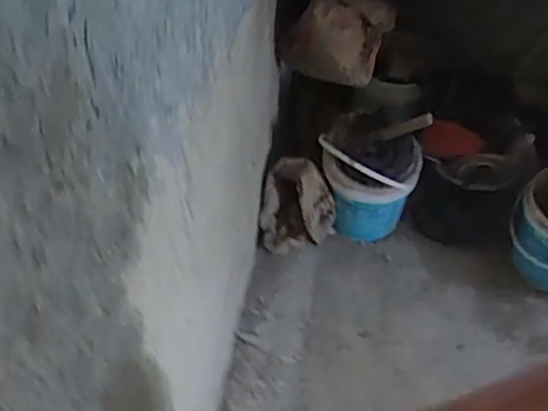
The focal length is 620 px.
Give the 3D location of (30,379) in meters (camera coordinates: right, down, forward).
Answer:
(-0.240, 0.172, 0.624)

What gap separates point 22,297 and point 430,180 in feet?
4.494

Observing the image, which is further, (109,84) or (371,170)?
(371,170)

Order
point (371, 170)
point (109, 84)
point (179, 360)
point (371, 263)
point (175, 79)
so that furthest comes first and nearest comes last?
point (371, 263)
point (371, 170)
point (179, 360)
point (175, 79)
point (109, 84)

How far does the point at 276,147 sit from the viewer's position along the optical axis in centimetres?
174.8

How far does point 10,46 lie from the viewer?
0.539 meters

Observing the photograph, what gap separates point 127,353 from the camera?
90.3cm

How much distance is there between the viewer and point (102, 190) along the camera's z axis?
0.749 m

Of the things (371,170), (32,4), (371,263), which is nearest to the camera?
(32,4)

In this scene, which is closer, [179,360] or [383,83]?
[179,360]

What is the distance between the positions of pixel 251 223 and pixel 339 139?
36.6cm

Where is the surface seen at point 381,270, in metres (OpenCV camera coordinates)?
(0.307, 0.185, 1.772)

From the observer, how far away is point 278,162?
1778 millimetres

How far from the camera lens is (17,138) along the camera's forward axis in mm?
558

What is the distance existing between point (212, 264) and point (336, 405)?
507 mm

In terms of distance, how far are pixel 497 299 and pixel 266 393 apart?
69.2cm

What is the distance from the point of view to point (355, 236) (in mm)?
1858

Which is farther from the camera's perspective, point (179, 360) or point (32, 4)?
point (179, 360)

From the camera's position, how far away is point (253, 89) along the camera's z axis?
5.123 ft

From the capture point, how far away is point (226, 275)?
1.475 meters

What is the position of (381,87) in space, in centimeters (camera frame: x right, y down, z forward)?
(29.6, -32.6, 170.8)

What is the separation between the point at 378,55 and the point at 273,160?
0.406 meters

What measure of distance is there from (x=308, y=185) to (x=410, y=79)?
410 mm
